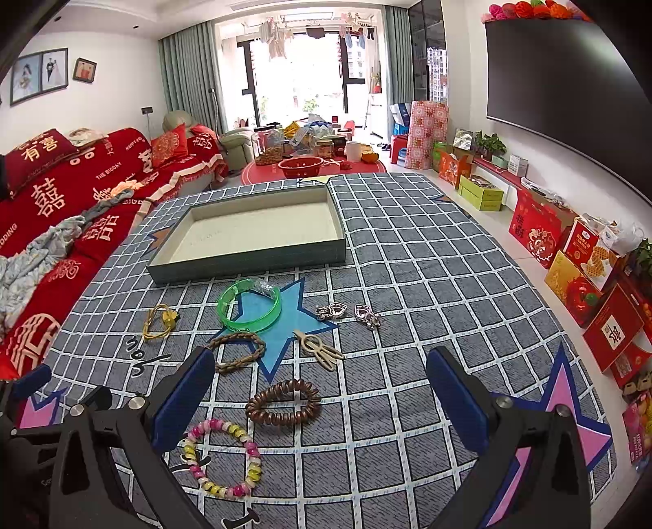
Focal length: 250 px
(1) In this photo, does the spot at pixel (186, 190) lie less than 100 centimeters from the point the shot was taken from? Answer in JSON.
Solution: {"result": false}
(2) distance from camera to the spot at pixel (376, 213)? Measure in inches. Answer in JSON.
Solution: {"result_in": 17.1}
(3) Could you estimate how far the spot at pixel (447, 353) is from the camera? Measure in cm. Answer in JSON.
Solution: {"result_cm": 9.1}
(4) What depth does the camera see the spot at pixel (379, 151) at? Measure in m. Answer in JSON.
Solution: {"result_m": 3.084}
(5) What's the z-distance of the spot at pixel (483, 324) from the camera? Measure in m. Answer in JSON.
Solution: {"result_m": 0.232}
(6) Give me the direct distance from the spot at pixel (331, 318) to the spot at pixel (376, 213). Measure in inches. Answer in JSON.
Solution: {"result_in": 9.9}
